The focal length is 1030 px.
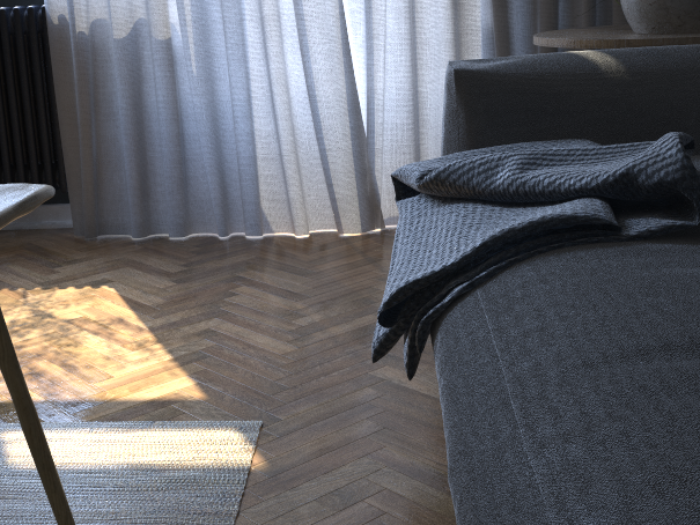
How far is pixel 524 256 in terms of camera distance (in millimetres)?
1347

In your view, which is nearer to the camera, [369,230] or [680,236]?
[680,236]

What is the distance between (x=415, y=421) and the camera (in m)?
1.83

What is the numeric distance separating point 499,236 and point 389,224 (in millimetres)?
1872

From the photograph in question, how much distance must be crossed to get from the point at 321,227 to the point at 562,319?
2.13 metres

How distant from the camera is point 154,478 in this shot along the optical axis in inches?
64.6

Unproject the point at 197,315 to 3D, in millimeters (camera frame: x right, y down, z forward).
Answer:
(-367, 127, 2453)

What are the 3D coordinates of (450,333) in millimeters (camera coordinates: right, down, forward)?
(124, 88, 1291)

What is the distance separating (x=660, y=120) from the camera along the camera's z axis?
192cm

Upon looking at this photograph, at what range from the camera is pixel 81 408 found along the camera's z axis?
1.93 m

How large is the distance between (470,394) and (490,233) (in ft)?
1.27

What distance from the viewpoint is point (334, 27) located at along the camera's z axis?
3033 mm

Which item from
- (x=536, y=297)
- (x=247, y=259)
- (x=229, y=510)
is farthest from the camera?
(x=247, y=259)

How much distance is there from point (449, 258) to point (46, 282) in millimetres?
1663

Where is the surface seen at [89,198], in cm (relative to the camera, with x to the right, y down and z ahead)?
(-82, -20, 319)

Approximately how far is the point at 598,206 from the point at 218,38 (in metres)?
1.94

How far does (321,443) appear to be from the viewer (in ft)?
5.76

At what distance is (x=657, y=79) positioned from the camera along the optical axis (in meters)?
1.93

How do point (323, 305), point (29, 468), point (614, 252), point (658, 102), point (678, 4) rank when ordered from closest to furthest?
1. point (614, 252)
2. point (29, 468)
3. point (658, 102)
4. point (678, 4)
5. point (323, 305)

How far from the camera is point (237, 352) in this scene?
2.20m

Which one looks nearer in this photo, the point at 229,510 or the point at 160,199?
the point at 229,510

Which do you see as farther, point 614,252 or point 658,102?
point 658,102

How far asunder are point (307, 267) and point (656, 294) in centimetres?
175
